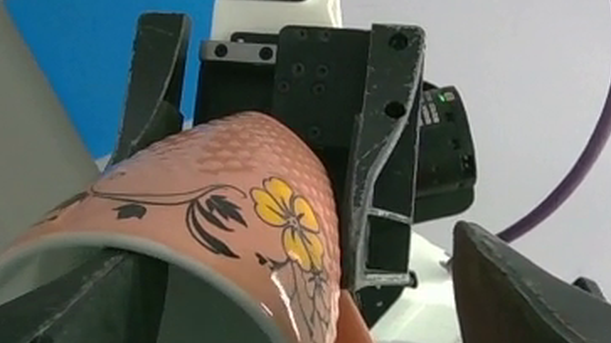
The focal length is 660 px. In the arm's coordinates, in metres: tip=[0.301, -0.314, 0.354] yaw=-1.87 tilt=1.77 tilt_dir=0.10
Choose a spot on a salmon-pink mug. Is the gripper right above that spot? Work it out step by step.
Salmon-pink mug: pixel (228, 200)
Where the gripper would land: (293, 242)
Gap right in the picture: about -0.016 m
Gap up in the picture: about 0.000 m
Picture right, in the arm's axes = (cos(yaw), sin(yaw)) = (cos(-1.87), sin(-1.87)) = (-0.295, -0.956)
Picture up, in the arm's axes = (-sin(yaw), cos(yaw)) = (0.956, -0.295)
Move = gap right * picture right + gap up * picture up = -0.016 * (-0.295, -0.956) + 0.000 * (0.956, -0.295) = (0.005, 0.015) m
Target = tip + move = (0.301, -0.314) + (0.005, 0.015) = (0.306, -0.299) m
Length of the move = sqrt(0.005^2 + 0.015^2) = 0.016 m
Lined up (within 0.02 m)? 0.016 < 0.02, so yes
